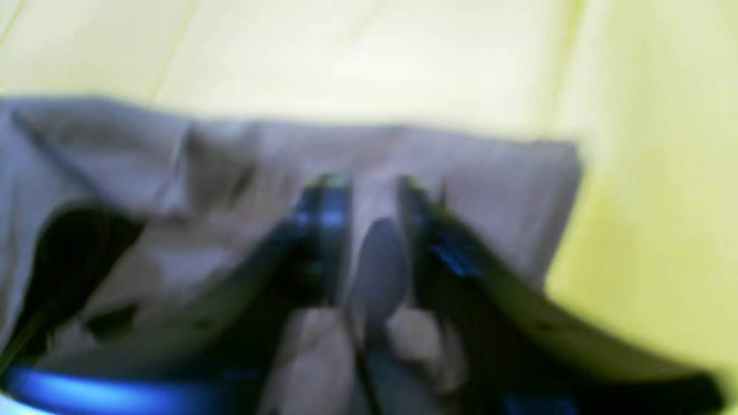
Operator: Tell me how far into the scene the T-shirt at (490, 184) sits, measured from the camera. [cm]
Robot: 14.9 centimetres
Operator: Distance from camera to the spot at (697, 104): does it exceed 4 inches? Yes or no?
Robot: yes
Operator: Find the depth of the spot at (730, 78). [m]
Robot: 0.159 metres
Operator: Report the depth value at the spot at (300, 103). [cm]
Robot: 19.0 centimetres
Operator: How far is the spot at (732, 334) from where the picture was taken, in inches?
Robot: 5.3 inches
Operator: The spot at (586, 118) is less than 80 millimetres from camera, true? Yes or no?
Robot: no
